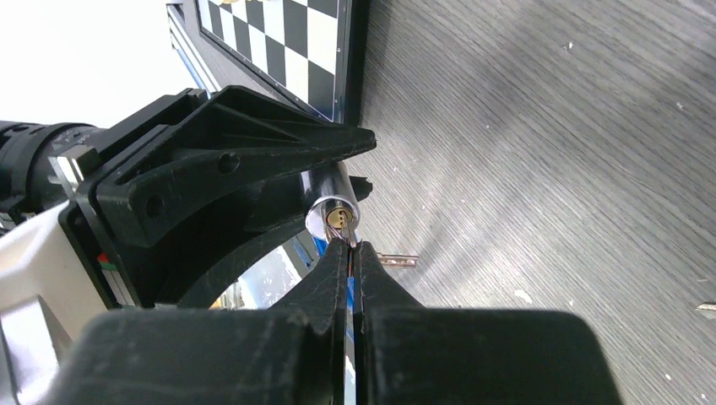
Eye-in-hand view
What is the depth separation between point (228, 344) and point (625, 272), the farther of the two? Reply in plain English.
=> The depth of point (625, 272) minus the depth of point (228, 344) comes out to 12.5 centimeters.
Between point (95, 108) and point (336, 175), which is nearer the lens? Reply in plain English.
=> Between point (336, 175) and point (95, 108), the lens is nearest to point (336, 175).
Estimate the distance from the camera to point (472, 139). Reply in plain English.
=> From the viewpoint of this photo, point (472, 139) is 20.0 centimeters away.
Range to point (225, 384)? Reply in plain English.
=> Point (225, 384) sits 3.0 centimeters from the camera.
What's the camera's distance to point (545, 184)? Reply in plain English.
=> The depth of point (545, 184) is 17.4 centimeters.
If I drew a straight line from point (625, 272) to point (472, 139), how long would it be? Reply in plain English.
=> Straight-line distance, point (625, 272) to point (472, 139): 9.5 centimeters.
